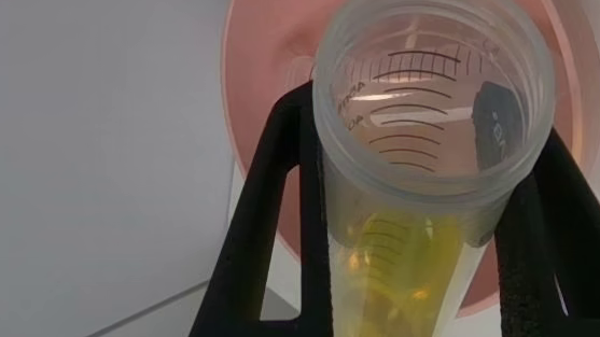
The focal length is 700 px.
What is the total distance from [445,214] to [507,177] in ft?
0.03

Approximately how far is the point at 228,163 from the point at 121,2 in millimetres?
127

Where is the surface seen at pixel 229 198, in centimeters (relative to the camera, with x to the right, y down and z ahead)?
(-4.1, 1.7, 42.1)

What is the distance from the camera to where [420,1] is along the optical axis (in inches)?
4.25

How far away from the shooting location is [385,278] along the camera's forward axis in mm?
118

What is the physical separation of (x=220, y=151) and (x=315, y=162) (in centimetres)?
29.3

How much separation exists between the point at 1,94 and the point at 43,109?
2.0 cm

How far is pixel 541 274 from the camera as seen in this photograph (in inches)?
3.30

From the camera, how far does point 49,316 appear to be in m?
0.36

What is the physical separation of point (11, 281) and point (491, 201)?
28.7cm

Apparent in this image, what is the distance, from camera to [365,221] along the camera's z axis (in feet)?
0.35

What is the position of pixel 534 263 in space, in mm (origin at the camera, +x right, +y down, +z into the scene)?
(30, 12, 86)

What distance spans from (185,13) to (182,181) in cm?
9.5

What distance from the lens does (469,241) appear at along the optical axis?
107 mm

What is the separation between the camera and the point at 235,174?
41.3 centimetres

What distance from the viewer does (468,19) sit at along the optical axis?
0.353 feet

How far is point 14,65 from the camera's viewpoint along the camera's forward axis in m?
0.29

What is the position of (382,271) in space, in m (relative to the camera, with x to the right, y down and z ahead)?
(0.014, 0.017, 0.117)
